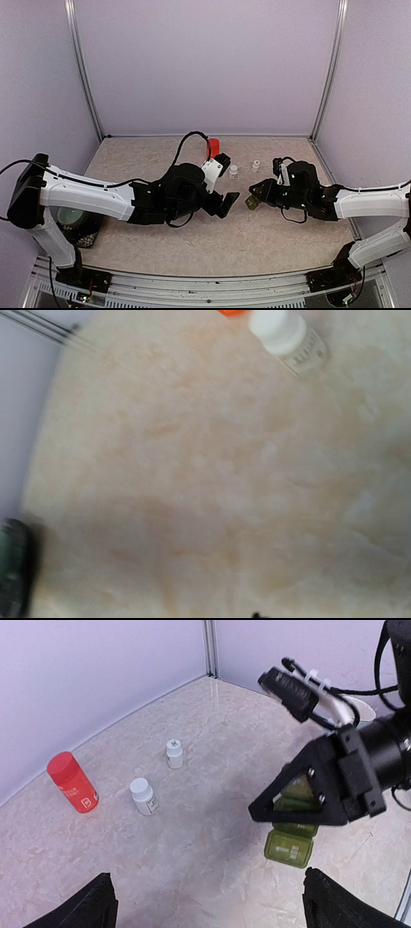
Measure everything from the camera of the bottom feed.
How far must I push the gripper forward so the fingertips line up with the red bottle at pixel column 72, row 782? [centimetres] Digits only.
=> 21.6
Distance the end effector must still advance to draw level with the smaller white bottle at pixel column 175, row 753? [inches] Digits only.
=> 12.2
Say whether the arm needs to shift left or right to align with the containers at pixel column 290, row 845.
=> right
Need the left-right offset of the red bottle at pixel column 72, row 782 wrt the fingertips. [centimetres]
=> left: 21.2
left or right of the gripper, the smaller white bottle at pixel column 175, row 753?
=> left
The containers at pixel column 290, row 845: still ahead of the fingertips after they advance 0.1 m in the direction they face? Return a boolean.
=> false
